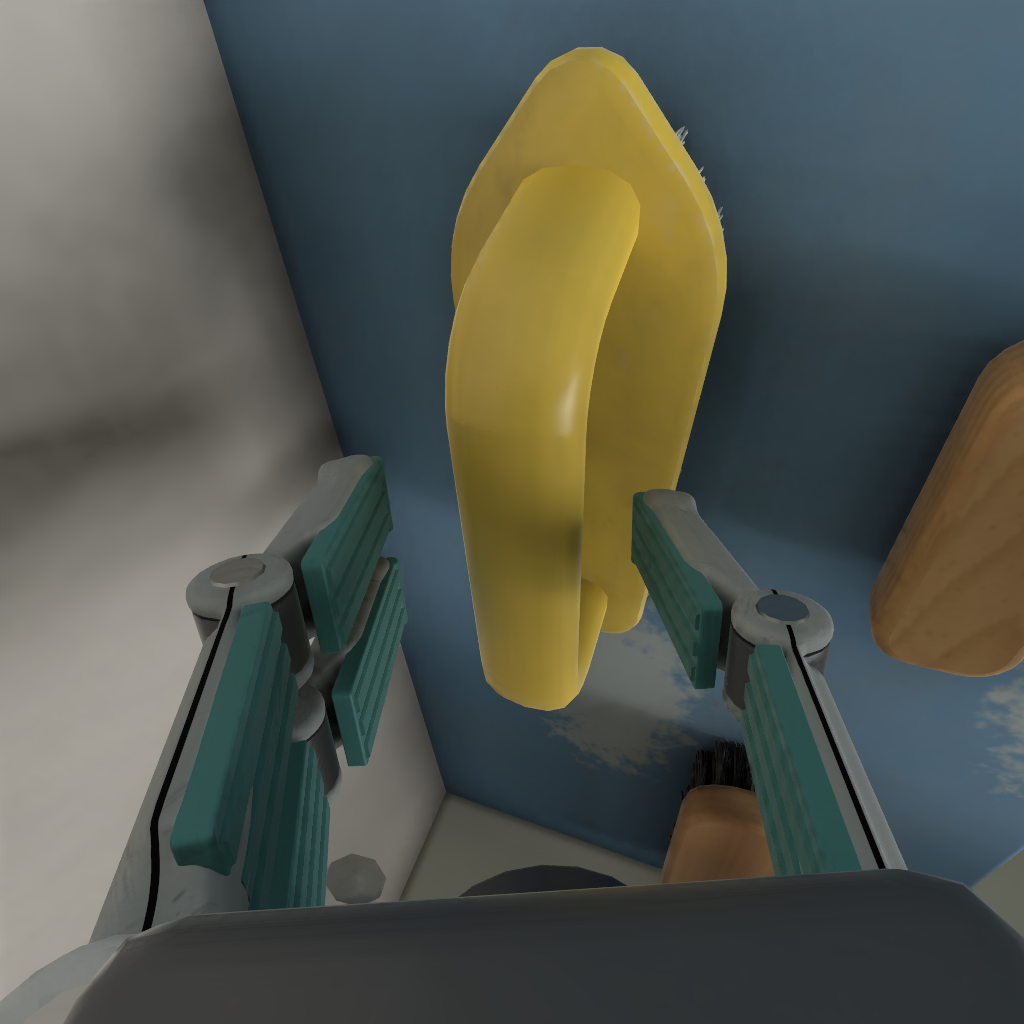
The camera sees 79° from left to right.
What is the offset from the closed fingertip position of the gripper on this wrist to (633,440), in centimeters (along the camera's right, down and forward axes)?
(3.0, -3.0, 2.3)

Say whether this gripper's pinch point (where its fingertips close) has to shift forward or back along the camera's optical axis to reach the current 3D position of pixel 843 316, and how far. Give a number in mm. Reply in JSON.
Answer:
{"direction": "forward", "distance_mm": 21}

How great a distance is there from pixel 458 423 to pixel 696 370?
60 mm

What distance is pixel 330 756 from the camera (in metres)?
0.11

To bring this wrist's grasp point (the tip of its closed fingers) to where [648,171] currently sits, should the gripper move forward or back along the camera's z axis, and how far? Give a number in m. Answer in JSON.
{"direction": "back", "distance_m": 0.018}

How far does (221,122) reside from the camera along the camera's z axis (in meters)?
0.17

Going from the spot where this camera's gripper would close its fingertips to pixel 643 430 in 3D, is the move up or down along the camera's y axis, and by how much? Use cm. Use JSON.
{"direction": "up", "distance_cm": 3.3}

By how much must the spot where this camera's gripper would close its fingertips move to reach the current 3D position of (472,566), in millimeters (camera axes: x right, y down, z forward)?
(-10, 0, 4)

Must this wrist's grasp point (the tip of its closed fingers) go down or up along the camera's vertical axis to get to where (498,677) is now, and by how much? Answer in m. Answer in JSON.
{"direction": "down", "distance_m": 0.031}

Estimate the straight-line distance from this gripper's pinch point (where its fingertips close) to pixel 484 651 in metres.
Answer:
0.04

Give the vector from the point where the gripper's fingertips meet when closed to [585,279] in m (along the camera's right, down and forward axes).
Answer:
(0.011, -0.051, -0.030)

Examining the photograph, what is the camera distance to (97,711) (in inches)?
6.59

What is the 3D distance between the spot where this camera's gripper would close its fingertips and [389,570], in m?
0.03

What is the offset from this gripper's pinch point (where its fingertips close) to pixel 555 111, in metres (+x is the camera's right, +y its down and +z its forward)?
(0.007, -0.086, -0.019)

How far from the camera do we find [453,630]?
31.3 centimetres

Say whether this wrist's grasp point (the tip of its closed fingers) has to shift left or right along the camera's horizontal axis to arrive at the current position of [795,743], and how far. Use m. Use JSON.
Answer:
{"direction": "right", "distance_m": 0.033}

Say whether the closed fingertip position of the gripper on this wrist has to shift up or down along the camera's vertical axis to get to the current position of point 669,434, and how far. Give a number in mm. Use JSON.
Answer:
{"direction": "up", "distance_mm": 31}

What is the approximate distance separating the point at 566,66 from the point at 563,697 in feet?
0.46

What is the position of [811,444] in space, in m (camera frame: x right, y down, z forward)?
(0.087, -0.020, 0.178)

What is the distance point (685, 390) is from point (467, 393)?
0.196 feet
